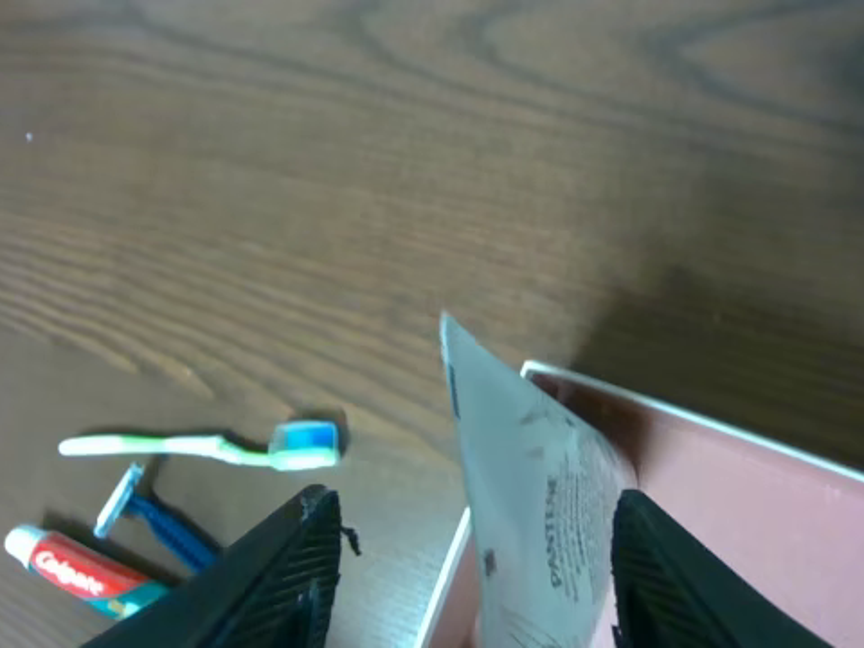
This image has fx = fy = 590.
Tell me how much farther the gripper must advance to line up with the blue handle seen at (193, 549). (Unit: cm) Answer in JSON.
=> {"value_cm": 16.5}
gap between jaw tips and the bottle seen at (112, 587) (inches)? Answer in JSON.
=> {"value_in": 12.4}
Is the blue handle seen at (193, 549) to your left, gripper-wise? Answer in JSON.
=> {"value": true}
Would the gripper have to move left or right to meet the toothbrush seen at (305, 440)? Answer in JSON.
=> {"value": "left"}
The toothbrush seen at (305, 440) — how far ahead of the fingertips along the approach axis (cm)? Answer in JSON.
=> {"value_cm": 18.6}
